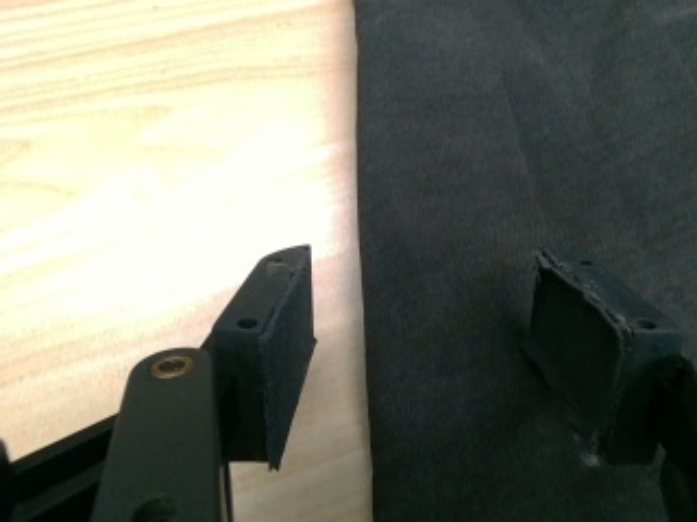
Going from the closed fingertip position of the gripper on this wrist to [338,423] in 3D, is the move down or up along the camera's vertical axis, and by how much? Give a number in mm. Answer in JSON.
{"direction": "down", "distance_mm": 43}

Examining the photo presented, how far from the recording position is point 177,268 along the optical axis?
0.426 ft

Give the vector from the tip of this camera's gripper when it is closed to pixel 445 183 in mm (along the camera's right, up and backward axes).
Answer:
(13, 16, -18)

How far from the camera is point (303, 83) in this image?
0.16 m

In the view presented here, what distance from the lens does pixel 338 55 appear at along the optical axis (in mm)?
162

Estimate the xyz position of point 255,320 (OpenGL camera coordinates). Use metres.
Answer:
(-0.014, -0.009, -0.075)

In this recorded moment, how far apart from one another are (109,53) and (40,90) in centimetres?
2.4

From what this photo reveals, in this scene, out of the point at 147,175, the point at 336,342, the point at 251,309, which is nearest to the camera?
the point at 251,309

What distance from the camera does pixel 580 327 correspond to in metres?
0.08

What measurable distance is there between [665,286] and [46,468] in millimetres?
128

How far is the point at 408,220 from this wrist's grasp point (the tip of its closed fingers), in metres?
0.01

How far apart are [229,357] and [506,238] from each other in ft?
0.24

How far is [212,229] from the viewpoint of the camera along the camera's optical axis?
0.14m

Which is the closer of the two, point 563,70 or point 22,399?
point 22,399

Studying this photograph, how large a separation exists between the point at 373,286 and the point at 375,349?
0.02m

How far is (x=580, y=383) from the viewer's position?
0.08 m

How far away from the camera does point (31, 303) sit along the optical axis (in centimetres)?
12.6

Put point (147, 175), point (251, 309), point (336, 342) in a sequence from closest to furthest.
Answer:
point (251, 309)
point (336, 342)
point (147, 175)

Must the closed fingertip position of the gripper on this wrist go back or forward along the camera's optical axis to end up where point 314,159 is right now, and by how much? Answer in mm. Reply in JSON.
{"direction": "forward", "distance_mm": 37}

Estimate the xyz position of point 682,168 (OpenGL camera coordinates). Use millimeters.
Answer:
(102, 28, -136)

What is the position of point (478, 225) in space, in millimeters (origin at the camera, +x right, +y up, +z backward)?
(32, 9, -116)

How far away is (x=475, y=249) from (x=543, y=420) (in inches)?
1.63

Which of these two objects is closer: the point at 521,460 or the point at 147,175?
the point at 521,460

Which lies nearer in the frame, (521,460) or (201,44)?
(521,460)

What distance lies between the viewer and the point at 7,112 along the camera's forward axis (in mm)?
151

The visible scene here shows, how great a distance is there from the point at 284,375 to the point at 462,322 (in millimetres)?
42

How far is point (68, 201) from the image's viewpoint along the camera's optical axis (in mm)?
138
